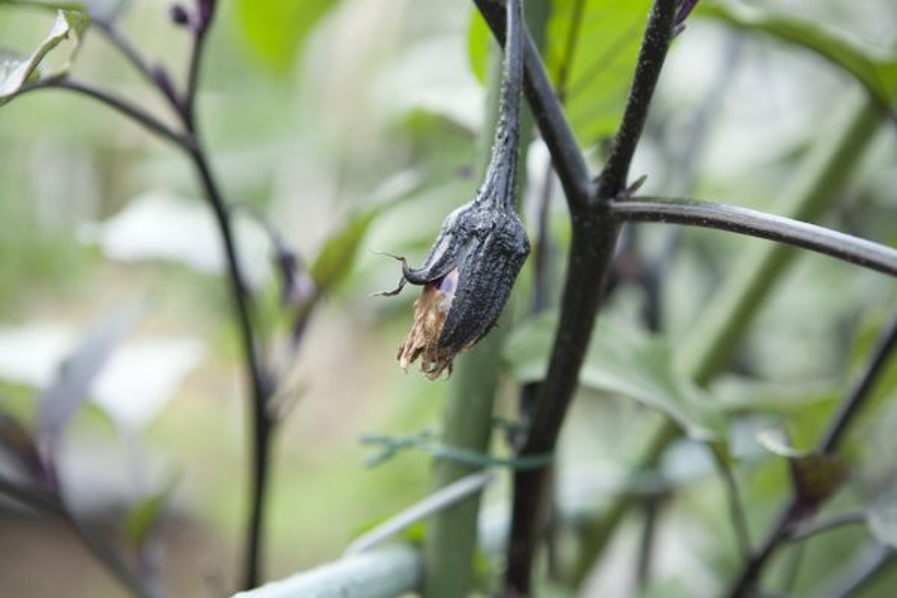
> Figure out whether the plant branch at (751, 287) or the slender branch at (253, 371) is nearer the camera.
the slender branch
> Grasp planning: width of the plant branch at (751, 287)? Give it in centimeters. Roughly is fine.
2cm
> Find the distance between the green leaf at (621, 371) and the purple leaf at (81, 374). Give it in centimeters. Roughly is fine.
21cm
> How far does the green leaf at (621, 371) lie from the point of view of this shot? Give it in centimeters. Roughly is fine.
49cm
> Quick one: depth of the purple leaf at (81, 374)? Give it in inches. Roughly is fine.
21in
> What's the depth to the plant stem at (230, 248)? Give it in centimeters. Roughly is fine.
49cm
